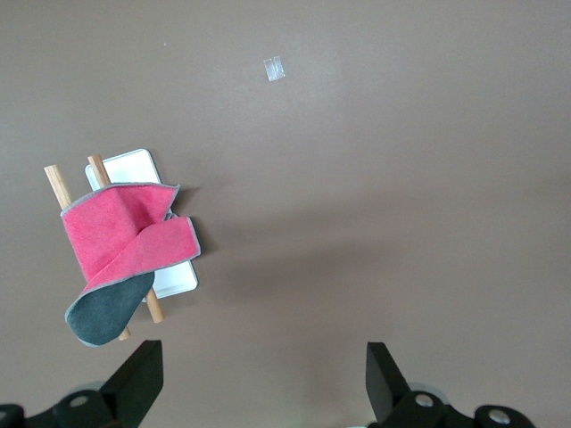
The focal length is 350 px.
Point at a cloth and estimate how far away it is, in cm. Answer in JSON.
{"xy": [121, 235], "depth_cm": 44.5}
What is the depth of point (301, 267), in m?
0.564
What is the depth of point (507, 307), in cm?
57.0
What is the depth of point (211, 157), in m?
0.527
